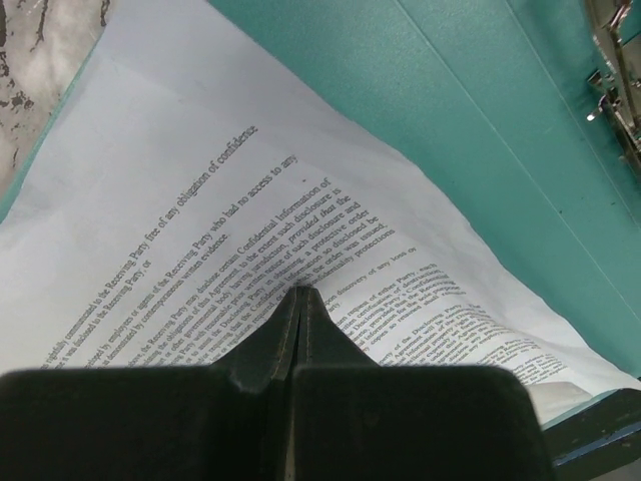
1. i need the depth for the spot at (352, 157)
0.123 meters.
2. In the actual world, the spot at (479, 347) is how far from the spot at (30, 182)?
Somewhere around 0.176 meters.
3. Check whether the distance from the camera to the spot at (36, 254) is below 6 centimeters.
No.
